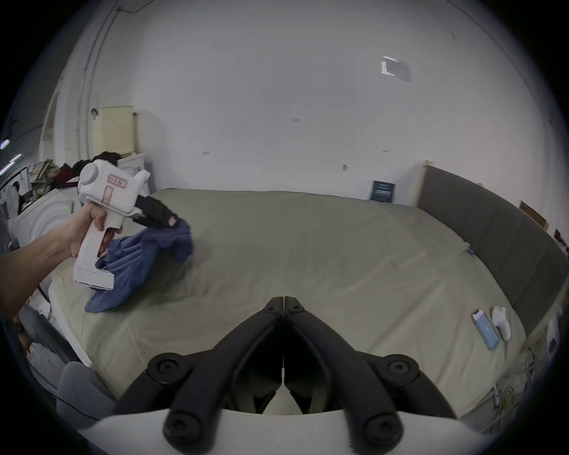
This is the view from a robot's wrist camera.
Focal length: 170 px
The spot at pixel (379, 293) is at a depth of 35.5 centimeters.
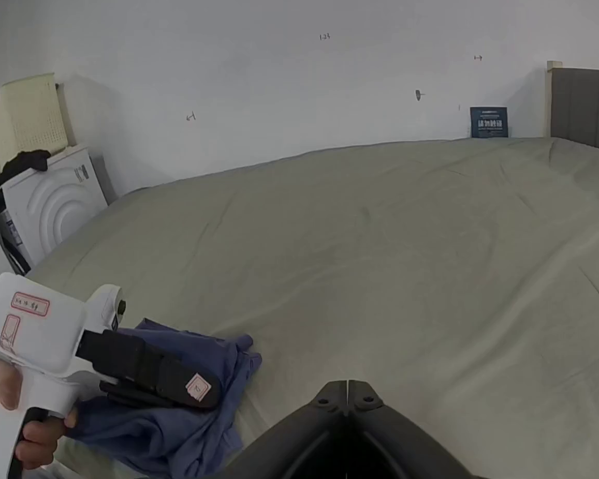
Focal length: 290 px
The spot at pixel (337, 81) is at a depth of 106.5 centimeters.
